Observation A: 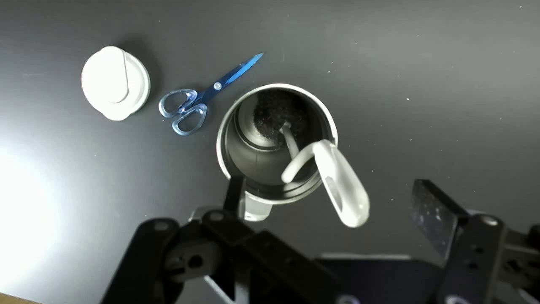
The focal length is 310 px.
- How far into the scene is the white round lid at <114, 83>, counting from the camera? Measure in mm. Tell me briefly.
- 411 millimeters, roughly.
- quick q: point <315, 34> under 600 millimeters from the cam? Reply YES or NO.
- YES
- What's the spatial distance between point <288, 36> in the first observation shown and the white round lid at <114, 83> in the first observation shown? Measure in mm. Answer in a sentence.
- I'd say 240 millimeters.
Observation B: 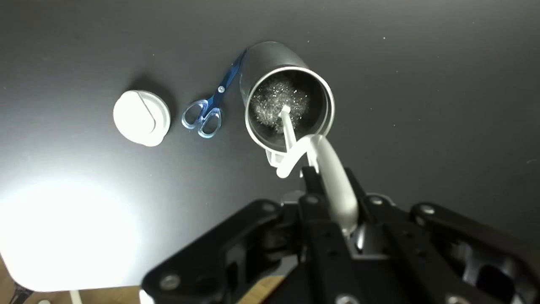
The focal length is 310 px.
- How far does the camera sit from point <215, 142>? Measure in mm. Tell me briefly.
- About 540 millimeters.
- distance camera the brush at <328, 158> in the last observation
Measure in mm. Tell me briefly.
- Roughly 157 millimeters.
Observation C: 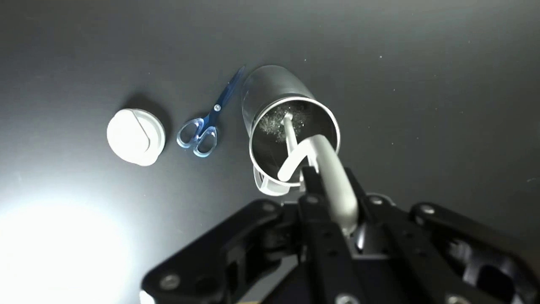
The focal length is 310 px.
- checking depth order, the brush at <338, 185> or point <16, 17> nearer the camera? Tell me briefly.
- Closer: the brush at <338, 185>
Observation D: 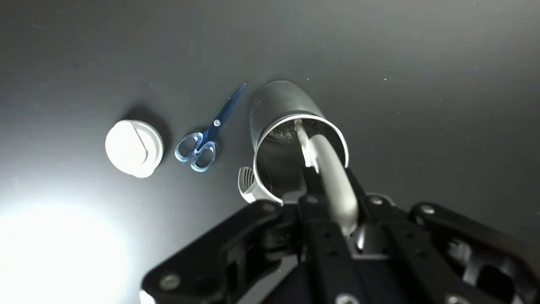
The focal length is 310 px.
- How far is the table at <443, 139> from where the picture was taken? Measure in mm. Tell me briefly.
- Depth: 523 millimeters.
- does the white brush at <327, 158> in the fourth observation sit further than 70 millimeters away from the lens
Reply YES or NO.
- YES
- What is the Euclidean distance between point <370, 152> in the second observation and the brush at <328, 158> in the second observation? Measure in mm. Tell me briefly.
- Somewhere around 445 millimeters.
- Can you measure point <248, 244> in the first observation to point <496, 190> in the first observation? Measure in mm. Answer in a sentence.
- The distance is about 530 millimeters.
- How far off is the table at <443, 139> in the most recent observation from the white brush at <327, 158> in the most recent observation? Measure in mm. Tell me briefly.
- ~448 millimeters
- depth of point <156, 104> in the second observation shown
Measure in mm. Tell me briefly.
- Estimated at 492 millimeters.
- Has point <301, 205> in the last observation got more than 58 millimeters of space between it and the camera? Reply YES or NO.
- YES
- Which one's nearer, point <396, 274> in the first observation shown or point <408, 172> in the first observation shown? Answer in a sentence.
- Point <396, 274> in the first observation shown is closer to the camera.
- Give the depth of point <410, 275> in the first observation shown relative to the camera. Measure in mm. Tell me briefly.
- Estimated at 89 millimeters.
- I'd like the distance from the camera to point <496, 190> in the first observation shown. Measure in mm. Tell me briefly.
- Around 482 millimeters.
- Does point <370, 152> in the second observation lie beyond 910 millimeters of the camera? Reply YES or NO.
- NO
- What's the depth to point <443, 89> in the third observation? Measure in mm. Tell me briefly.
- 524 millimeters from the camera.
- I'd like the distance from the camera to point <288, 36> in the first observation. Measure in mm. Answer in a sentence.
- I'd say 423 millimeters.
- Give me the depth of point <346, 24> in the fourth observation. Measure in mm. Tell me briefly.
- Estimated at 456 millimeters.
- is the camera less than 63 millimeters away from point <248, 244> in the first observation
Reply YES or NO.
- NO
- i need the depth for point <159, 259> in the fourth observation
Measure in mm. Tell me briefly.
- Maybe 570 millimeters.
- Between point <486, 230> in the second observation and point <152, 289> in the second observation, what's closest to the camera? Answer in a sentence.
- Point <152, 289> in the second observation is closer to the camera.
